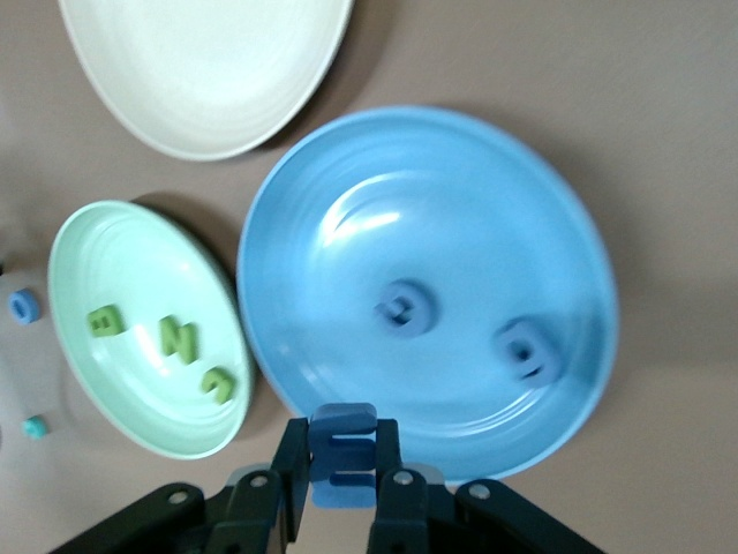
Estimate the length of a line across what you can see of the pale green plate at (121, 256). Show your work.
Actual span ~ 20.2 cm
Edge pixels: (115, 201), (183, 457)
Span in the image = sqrt((183 - 115)**2 + (457 - 201)**2) = 265 px
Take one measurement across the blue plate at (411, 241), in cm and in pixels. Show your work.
Actual span ~ 19.7 cm
Edge pixels: (252, 206), (611, 366)
Span in the image = sqrt((611 - 252)**2 + (366 - 206)**2) = 393 px
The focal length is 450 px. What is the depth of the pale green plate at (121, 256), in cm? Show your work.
Depth = focal length * actual span / span in the image = 450 * 20.2 / 265 = 34.3 cm
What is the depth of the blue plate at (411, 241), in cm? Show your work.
Depth = focal length * actual span / span in the image = 450 * 19.7 / 393 = 22.6 cm
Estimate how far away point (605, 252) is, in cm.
19.9
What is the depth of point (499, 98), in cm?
20.0
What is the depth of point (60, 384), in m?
0.456
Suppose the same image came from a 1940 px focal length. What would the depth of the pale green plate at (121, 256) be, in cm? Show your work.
Depth = focal length * actual span / span in the image = 1940 * 20.2 / 265 = 147.9 cm
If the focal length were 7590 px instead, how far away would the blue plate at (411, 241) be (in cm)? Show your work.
Depth = focal length * actual span / span in the image = 7590 * 19.7 / 393 = 380.5 cm
